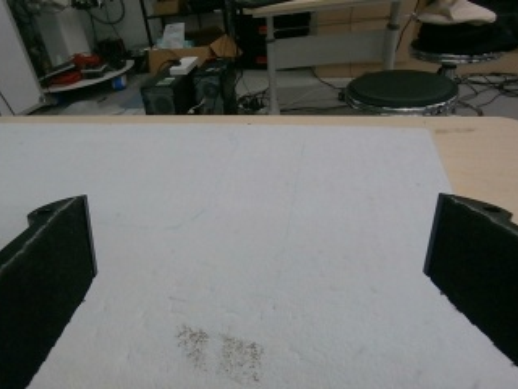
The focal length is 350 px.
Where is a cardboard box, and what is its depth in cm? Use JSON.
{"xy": [216, 44], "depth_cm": 260.9}
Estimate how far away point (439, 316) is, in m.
0.195
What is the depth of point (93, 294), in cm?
23.9
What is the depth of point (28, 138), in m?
0.488
